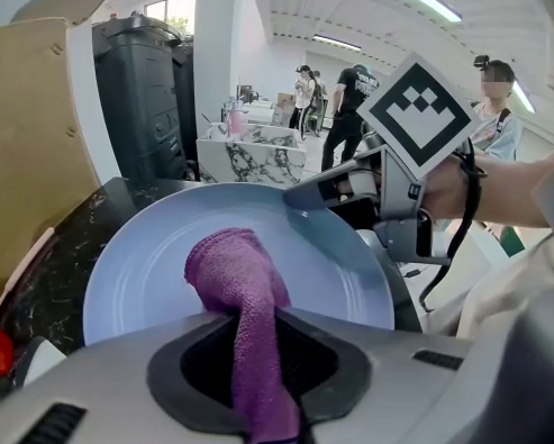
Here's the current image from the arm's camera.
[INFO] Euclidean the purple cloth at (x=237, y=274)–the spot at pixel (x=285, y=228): 12 cm
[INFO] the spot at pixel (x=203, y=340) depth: 6 cm
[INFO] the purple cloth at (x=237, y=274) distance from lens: 10 cm
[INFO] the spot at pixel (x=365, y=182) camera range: 14 cm
